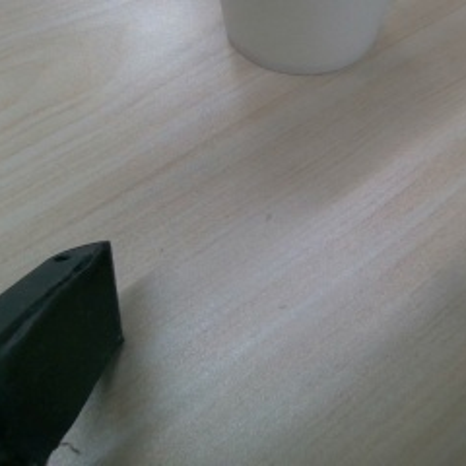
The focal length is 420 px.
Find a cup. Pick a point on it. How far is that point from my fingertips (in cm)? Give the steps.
Where the fingertips would meet: at (304, 261), depth ~ 11.4 cm
Cup: at (299, 35), depth ~ 12.8 cm
Forward = object depth - fingertip depth = 12.8 - 11.4 = 1.4 cm
Right of the fingertips ~ 0.0 cm
Down from the fingertips ~ -6.7 cm
Distance = sqrt(forward**2 + right**2 + down**2) = sqrt(1.4**2 + 0.0**2 + (-6.7)**2) = 6.8 cm
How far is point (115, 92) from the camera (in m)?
0.136
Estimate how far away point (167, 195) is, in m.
0.117
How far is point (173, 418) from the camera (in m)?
0.090
